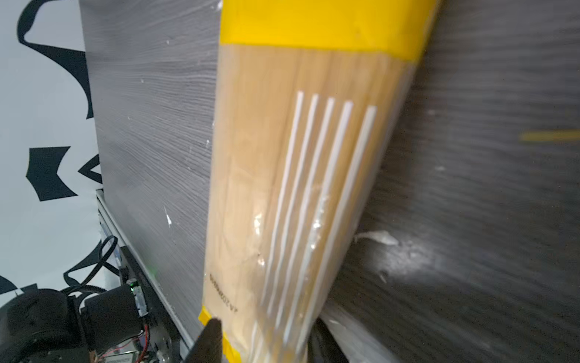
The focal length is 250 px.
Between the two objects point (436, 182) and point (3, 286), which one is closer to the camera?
point (436, 182)

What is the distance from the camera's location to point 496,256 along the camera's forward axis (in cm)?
7.1

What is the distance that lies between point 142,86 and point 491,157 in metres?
0.255

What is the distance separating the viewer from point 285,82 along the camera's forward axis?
8.0 cm

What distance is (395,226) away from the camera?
0.087 meters

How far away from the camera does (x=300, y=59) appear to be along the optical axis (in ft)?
0.246

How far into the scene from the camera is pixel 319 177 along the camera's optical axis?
80mm

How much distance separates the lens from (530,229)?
66mm

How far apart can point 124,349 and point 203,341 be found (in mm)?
329

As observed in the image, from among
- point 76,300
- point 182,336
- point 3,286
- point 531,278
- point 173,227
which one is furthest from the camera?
point 3,286

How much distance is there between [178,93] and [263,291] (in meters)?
0.144

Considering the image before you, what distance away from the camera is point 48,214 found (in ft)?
1.483

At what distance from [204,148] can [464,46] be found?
0.452ft

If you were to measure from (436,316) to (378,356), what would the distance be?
30 millimetres

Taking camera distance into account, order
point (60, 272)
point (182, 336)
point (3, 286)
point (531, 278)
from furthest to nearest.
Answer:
1. point (60, 272)
2. point (3, 286)
3. point (182, 336)
4. point (531, 278)

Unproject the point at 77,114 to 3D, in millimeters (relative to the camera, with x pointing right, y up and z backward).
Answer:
(-416, 123, -450)

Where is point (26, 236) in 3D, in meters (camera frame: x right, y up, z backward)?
(-0.514, -0.100, -0.435)

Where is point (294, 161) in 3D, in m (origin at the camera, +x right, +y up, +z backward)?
(0.001, 0.006, -0.083)

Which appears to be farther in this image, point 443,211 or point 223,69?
point 223,69

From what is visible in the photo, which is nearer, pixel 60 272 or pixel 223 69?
pixel 223 69

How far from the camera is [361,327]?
0.101 metres

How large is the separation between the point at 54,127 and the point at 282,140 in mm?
565

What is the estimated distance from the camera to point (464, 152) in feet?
0.238
